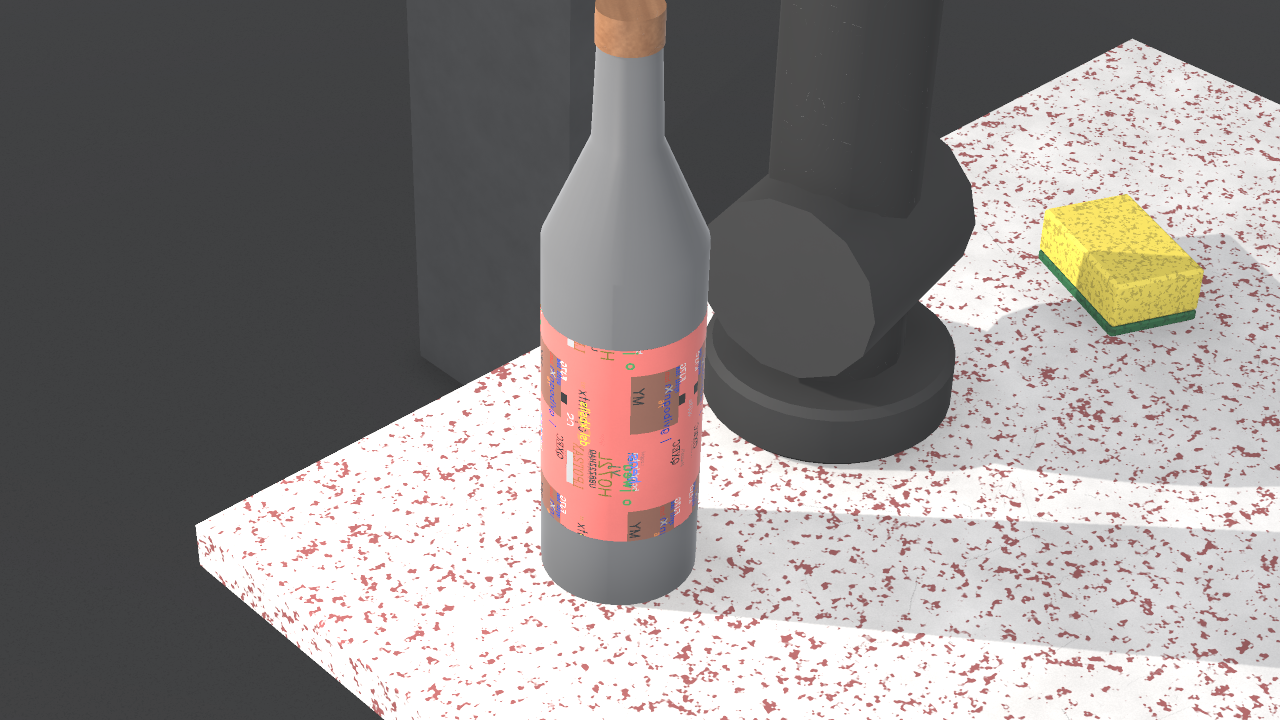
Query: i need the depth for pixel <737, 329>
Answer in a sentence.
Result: The depth is 121 cm.
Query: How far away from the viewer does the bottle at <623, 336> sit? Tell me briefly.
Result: About 104 cm from the camera.
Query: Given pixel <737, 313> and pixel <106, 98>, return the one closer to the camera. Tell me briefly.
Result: Pixel <737, 313>, by the look of it.
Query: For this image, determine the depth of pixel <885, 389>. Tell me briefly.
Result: 122 cm, roughly.
